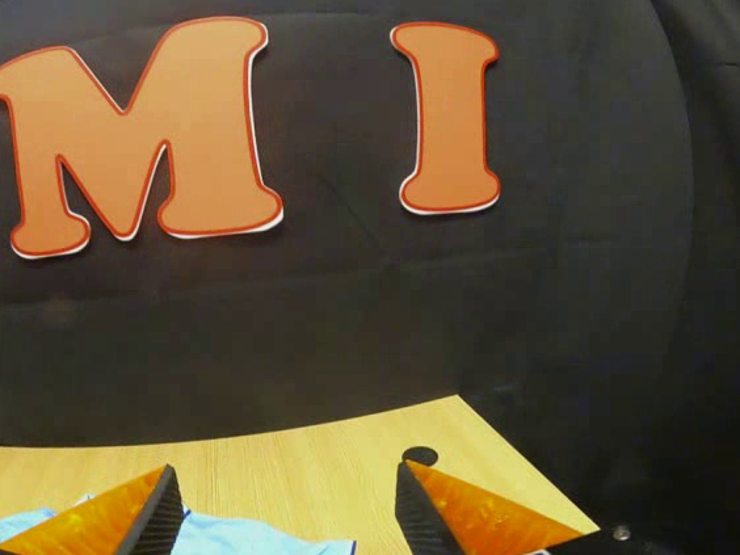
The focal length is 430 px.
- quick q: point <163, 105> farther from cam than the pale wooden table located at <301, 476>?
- No.
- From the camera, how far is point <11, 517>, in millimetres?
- Approximately 326 millimetres.
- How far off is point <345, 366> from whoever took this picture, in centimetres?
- Its depth is about 63 centimetres.
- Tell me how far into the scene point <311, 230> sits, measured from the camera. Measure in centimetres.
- I'd estimate 54 centimetres.
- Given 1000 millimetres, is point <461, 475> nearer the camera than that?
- Yes.
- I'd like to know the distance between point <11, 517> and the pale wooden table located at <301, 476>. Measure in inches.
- Looks like 17 inches.
